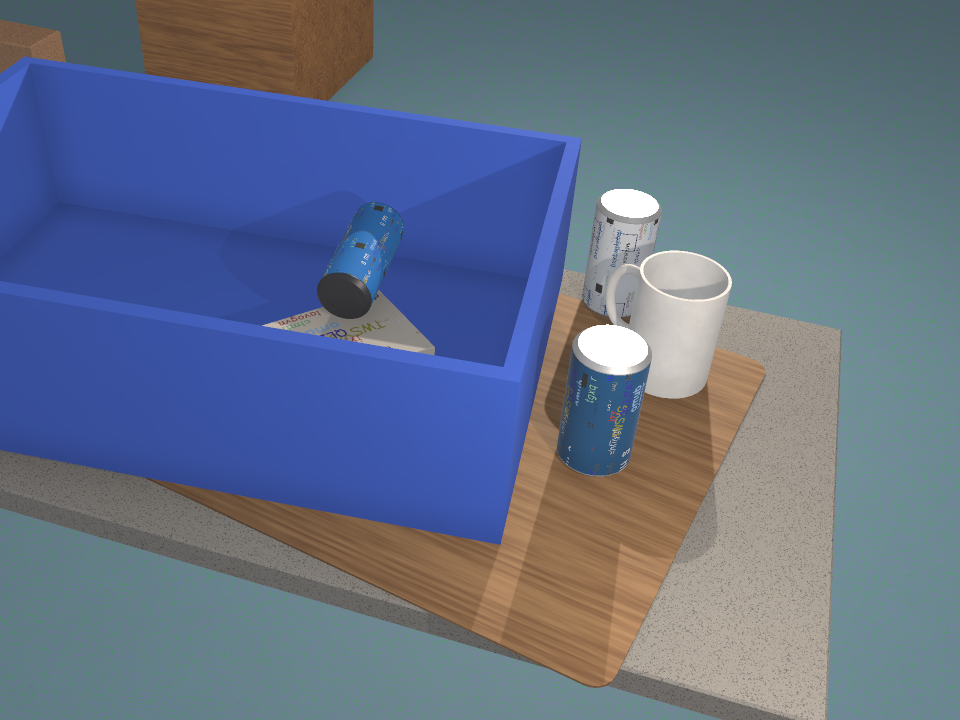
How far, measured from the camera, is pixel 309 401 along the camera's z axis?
2.578 feet

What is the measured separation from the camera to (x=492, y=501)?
81.3 cm

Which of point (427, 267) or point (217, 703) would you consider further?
point (217, 703)

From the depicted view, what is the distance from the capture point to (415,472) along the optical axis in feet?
2.658

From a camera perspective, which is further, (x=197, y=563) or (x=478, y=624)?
(x=197, y=563)

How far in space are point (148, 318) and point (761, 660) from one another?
518mm

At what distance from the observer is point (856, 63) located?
11.279 ft

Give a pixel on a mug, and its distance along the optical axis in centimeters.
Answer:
(675, 319), 94.7 centimeters

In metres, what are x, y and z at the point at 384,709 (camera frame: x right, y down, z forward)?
(-0.131, 0.480, 1.433)

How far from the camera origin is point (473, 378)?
0.742 metres

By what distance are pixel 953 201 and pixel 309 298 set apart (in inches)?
86.11

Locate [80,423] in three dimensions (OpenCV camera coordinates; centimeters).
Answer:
(-32.5, 5.2, 84.8)

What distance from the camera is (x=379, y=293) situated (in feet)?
3.370

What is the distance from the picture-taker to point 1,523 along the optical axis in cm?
164.7

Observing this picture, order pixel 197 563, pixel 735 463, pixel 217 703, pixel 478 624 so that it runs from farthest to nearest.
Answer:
1. pixel 217 703
2. pixel 735 463
3. pixel 197 563
4. pixel 478 624

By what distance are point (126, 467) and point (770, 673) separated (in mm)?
537

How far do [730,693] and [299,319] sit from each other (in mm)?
505

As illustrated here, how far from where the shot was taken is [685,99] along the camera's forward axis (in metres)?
3.116
